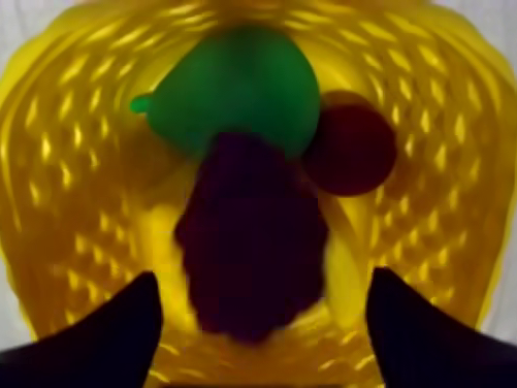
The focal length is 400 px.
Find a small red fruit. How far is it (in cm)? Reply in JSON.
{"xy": [350, 144], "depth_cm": 18.7}
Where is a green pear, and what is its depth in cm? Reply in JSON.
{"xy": [235, 87], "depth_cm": 15.9}
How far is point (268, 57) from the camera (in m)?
0.15
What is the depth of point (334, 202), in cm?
21.8
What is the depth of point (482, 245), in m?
0.15
